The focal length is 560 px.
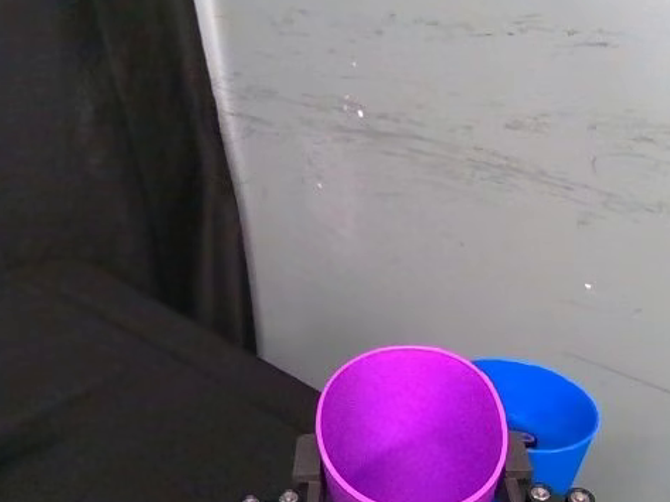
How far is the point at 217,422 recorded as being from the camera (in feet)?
1.545

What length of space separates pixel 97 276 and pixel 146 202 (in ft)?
0.542

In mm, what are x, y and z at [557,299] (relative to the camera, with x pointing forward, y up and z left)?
(596, -53, -244)

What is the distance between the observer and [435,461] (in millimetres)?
174

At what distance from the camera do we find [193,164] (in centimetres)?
89.4

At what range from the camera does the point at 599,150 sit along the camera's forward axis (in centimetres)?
51.3

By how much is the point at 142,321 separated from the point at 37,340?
0.345ft

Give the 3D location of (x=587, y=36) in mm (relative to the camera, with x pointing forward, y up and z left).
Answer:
(489, 192, -224)

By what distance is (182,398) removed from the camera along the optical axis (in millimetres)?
501

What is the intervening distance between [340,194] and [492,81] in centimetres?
28.6

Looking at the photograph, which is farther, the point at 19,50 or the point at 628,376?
the point at 19,50

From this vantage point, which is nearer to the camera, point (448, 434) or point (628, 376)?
point (448, 434)

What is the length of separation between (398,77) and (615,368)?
406mm

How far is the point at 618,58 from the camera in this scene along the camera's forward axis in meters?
0.476

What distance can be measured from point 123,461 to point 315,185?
19.29 inches

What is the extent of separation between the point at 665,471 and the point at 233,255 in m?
0.703

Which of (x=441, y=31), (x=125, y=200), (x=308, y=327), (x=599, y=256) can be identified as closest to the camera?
(x=599, y=256)

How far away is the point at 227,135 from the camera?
3.023 feet

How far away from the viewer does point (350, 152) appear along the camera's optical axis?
0.751 meters

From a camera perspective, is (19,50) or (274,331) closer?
(19,50)

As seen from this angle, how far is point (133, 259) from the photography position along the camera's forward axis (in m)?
0.866

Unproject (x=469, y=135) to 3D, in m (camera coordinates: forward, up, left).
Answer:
(0.611, 0.128, -0.148)

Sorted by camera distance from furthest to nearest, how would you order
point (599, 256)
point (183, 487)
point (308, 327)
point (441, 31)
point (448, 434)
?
point (308, 327) → point (441, 31) → point (599, 256) → point (183, 487) → point (448, 434)
